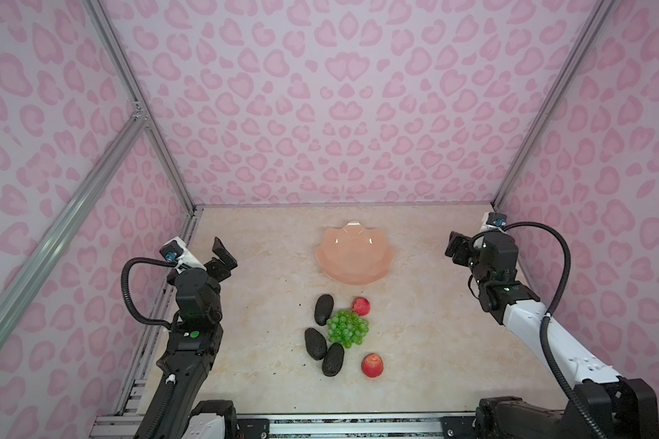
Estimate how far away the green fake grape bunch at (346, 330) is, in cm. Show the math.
Real span ≈ 10.4 cm
Edge pixels: (332, 316), (360, 343)
Apparent span = √((360 - 332)² + (343 - 316)²) = 39 px
Focal length ≈ 320 px
Distance from the camera = focal length · real span / apparent span = 320 · 10.4 / 39 = 85.3 cm
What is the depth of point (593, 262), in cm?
84.4
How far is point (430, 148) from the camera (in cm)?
108.5
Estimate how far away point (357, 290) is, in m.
1.003
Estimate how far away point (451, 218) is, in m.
1.202
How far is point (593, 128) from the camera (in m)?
0.835
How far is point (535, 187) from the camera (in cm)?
105.9
